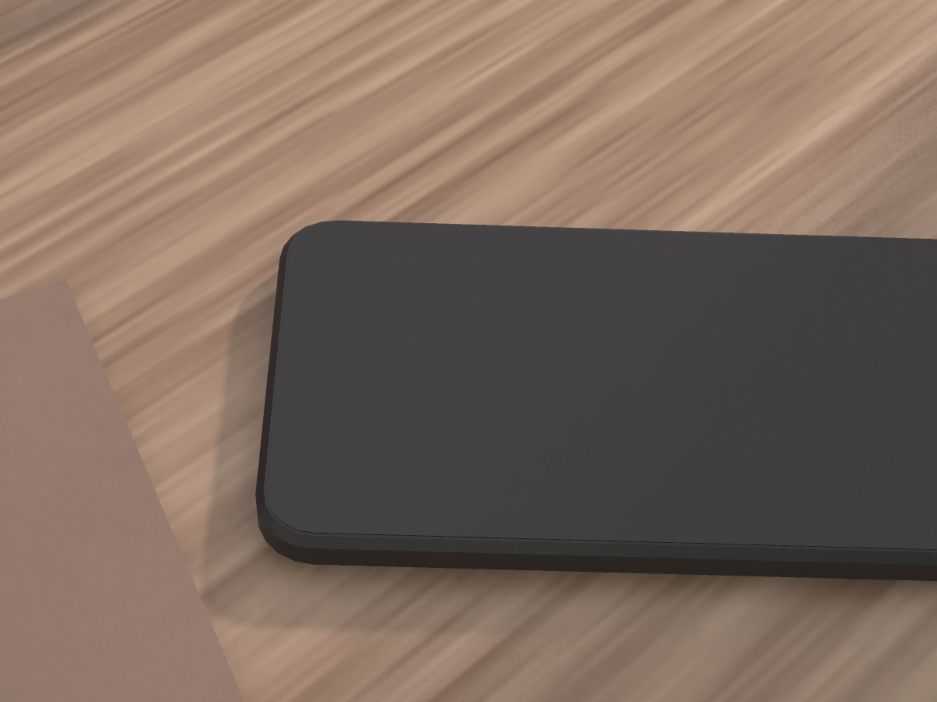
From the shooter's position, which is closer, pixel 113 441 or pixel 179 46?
pixel 113 441

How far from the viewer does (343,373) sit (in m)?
0.31

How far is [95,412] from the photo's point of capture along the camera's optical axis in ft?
1.01

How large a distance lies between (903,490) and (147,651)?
0.423 ft

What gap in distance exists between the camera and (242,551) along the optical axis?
29.4cm

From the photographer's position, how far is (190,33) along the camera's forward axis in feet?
1.24

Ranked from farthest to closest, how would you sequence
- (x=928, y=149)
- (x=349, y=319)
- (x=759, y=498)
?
(x=928, y=149) → (x=349, y=319) → (x=759, y=498)

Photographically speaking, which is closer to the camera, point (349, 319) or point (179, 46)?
point (349, 319)

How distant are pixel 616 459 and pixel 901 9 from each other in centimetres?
15.0

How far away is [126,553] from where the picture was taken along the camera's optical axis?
0.29 metres

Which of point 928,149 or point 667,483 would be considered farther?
point 928,149

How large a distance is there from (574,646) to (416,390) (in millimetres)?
54

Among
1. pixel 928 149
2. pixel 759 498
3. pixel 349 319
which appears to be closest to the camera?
pixel 759 498

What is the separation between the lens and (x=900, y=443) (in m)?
0.30

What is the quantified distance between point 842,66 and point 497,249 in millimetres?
99

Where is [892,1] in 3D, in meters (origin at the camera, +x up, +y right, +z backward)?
(0.079, 0.095, -0.392)

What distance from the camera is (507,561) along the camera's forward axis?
290 millimetres

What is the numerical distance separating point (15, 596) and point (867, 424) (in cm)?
14.8

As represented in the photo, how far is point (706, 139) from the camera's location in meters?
0.36

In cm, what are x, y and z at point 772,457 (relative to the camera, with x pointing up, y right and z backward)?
(-1.8, 5.2, -30.0)

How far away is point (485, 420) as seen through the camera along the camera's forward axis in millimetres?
303

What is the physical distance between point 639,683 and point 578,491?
0.112ft

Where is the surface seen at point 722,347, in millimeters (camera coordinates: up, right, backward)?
(1, 46, -316)
